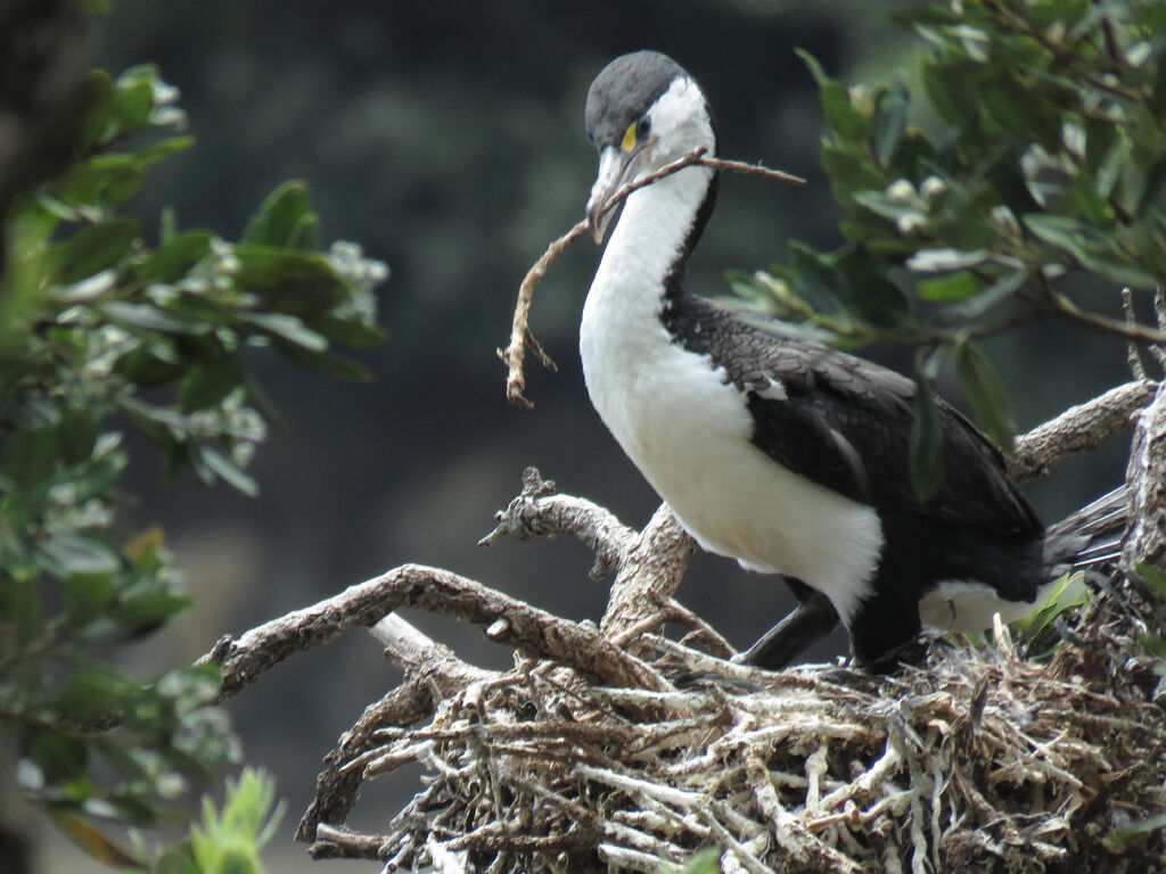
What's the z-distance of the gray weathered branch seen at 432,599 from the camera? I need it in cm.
It's 145.4 centimeters away.

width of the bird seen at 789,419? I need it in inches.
Best guess: 7.3 inches.

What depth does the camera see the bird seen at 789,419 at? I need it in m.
About 1.600 meters.

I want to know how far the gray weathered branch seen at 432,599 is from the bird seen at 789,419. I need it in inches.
Roughly 12.5 inches in a straight line.

